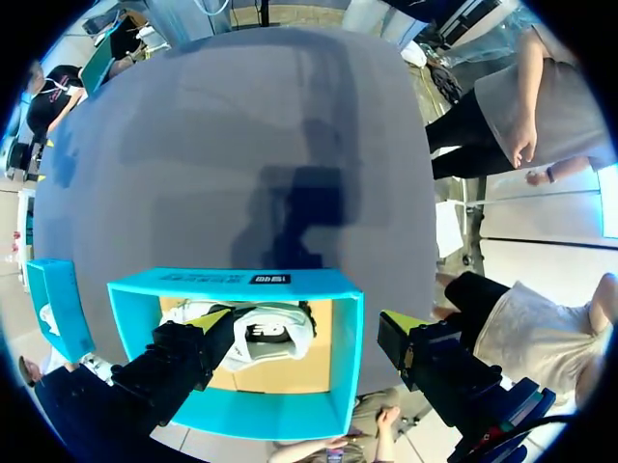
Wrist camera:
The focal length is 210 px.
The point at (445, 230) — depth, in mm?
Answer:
The depth is 1205 mm.
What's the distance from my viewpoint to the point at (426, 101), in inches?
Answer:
The point at (426, 101) sits about 46.3 in away.
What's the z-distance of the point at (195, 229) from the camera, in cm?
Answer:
33.8 cm from the camera.
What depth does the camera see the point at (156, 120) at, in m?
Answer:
The depth is 0.318 m.
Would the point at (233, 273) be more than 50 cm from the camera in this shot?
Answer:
nope
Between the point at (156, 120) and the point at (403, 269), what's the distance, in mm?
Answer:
Estimated: 640 mm.
